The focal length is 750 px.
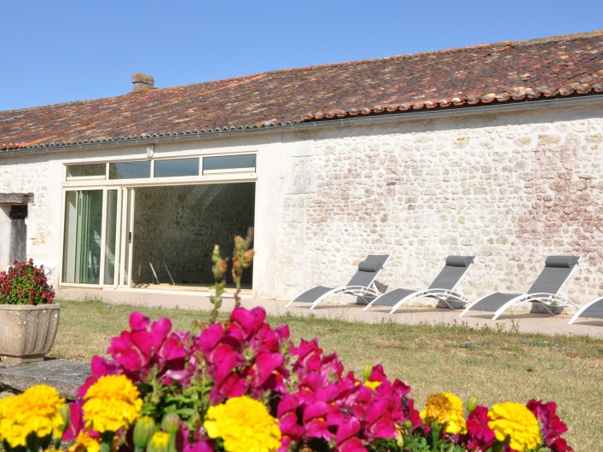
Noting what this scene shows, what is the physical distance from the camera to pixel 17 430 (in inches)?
65.8

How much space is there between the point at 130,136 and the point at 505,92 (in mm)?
7059

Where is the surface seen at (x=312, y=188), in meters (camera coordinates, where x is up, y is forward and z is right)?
(0.65, 12.91, 0.19)

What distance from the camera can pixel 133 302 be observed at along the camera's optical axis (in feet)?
39.3

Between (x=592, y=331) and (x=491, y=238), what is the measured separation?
2.97 m

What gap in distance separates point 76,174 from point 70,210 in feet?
2.52

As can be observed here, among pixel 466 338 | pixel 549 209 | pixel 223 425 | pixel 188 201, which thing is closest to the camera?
pixel 223 425

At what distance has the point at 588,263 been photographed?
1074cm

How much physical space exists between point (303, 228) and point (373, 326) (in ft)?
14.1

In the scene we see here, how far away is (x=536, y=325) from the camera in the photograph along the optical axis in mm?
9336

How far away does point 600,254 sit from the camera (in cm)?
1066

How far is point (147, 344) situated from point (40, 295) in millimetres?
3076

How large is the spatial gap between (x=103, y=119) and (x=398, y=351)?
11.9 m

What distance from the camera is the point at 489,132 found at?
11563 mm

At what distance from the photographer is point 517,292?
11.0 m

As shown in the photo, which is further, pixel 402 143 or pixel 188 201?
pixel 188 201

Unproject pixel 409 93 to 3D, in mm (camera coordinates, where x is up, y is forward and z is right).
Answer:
(2241, 12726, 1829)

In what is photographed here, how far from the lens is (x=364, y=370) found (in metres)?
2.15

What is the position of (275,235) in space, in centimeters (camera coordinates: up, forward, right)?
(-17, 1313, -46)

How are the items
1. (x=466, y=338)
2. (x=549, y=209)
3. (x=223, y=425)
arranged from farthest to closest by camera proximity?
(x=549, y=209)
(x=466, y=338)
(x=223, y=425)

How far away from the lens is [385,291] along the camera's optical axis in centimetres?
1227

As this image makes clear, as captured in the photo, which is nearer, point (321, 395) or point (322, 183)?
point (321, 395)

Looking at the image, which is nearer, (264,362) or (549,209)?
(264,362)
